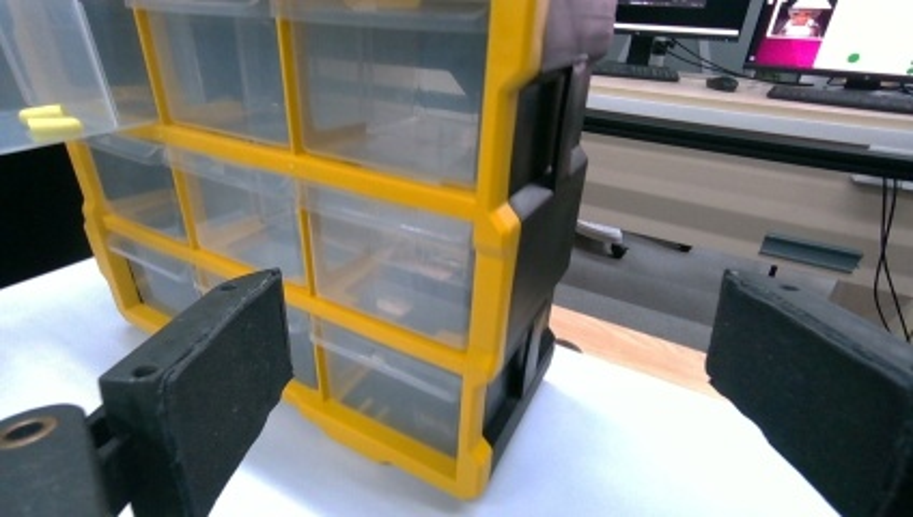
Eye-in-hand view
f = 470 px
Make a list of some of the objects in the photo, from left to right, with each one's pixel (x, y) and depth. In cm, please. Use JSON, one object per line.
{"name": "yellow drawer organizer", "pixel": [412, 171], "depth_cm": 23.3}
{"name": "white desk", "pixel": [597, 438], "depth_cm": 36.1}
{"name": "black keyboard", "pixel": [610, 67], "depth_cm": 152.4}
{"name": "black computer mouse", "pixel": [720, 82], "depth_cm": 129.3}
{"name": "white desk", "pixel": [726, 203], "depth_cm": 129.5}
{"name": "black keyboard", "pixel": [855, 100], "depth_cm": 114.7}
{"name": "computer monitor", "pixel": [866, 44], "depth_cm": 123.2}

